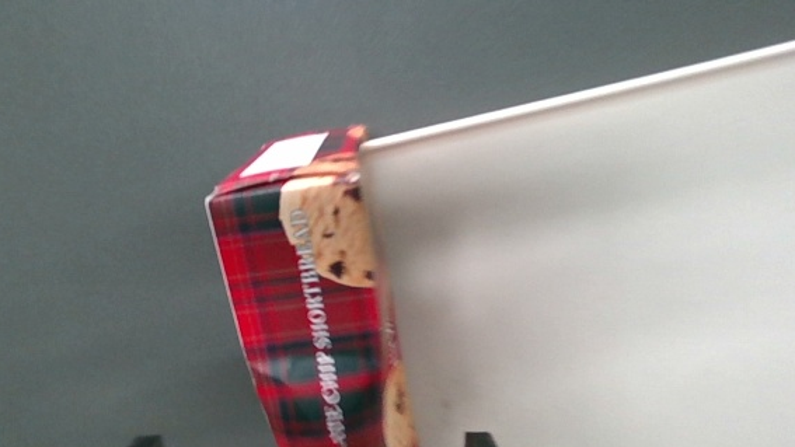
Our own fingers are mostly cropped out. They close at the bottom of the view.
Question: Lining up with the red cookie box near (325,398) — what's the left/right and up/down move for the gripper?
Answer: Right by 0.006 meters, then up by 0.022 meters

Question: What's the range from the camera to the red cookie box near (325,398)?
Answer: 0.138 meters

